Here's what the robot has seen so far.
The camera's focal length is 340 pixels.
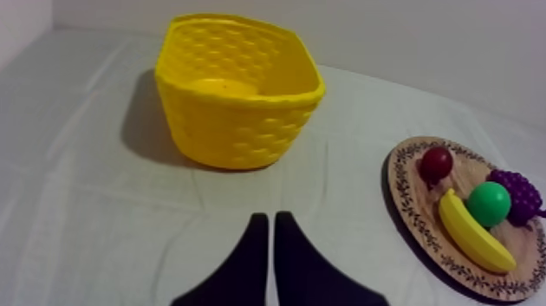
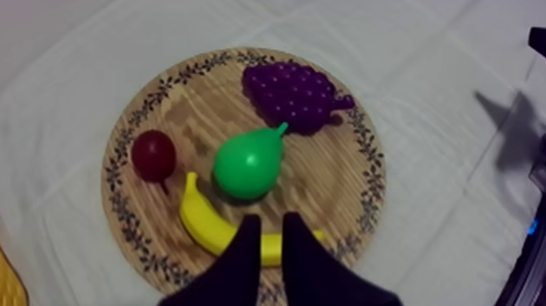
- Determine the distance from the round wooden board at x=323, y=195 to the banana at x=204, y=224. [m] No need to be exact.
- I get 0.14m.
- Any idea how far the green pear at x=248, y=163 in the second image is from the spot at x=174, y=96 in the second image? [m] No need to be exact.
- Approximately 0.15m.
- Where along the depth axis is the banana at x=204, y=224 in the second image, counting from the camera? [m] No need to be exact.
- The camera is 0.32m from the banana at x=204, y=224 in the second image.
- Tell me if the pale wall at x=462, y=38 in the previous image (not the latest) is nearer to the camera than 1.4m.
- yes
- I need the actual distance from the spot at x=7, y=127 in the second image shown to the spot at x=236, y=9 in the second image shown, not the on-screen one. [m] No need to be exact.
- My estimate is 0.40m.
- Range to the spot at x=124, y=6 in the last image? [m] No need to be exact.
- Roughly 0.48m from the viewpoint.
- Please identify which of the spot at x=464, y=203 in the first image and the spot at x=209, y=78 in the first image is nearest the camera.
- I'd say the spot at x=464, y=203 in the first image.
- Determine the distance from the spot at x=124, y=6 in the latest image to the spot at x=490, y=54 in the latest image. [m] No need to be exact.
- My estimate is 0.64m.
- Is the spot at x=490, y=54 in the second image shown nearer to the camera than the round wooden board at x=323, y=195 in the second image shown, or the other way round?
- the round wooden board at x=323, y=195 in the second image shown
